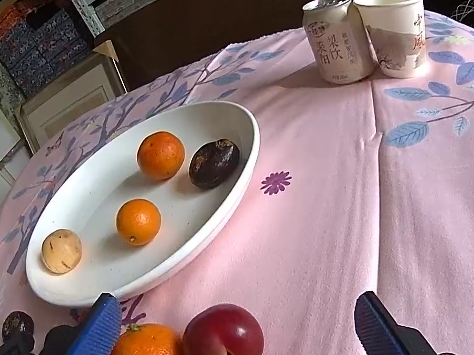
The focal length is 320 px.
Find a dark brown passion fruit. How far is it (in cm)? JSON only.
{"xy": [215, 160], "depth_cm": 25.8}
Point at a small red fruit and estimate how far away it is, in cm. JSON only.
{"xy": [224, 340], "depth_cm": 14.4}
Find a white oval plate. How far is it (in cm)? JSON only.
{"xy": [110, 179], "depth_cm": 35.9}
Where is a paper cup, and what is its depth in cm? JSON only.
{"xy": [392, 13], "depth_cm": 22.6}
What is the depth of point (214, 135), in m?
0.322
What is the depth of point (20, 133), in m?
1.342
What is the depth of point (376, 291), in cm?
15.7
